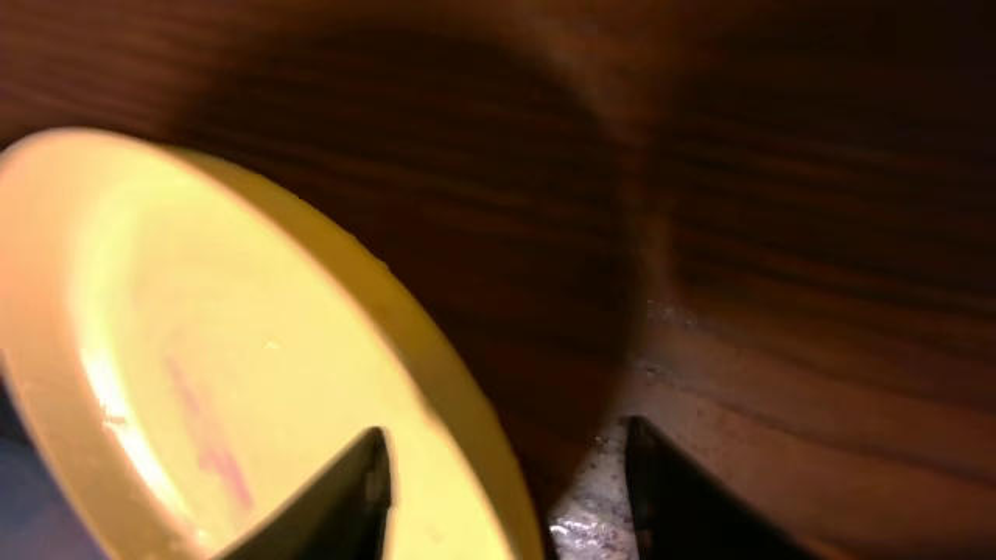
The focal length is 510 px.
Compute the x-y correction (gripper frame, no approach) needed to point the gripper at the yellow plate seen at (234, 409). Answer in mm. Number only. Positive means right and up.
-84, -36
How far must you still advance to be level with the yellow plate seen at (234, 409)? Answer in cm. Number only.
5.8
